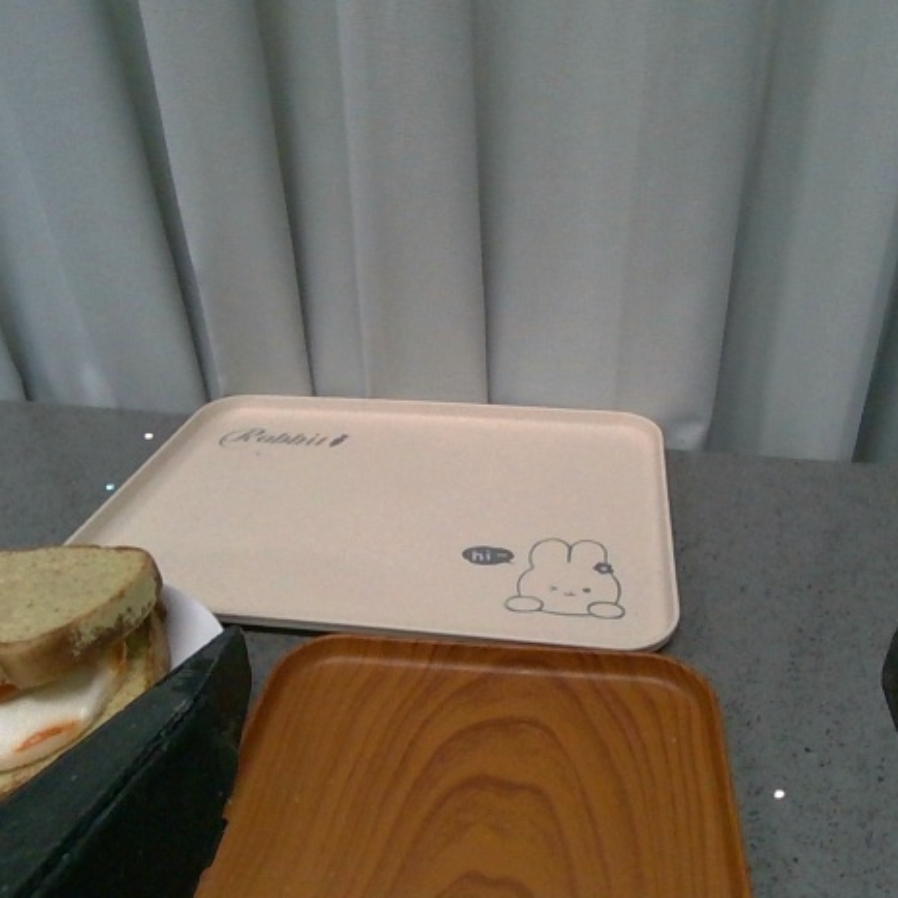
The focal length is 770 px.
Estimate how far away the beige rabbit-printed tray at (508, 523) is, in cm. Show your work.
Actual span ~ 37.6 cm
Edges: (109, 500), (670, 534)
Span in pixels = sqrt((670 - 109)**2 + (534 - 500)**2) = 562 px
Depth = focal length * actual span / span in pixels = 770 * 37.6 / 562 = 51.5 cm
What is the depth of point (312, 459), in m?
0.582
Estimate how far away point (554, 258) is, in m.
0.554
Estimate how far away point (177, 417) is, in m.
0.652
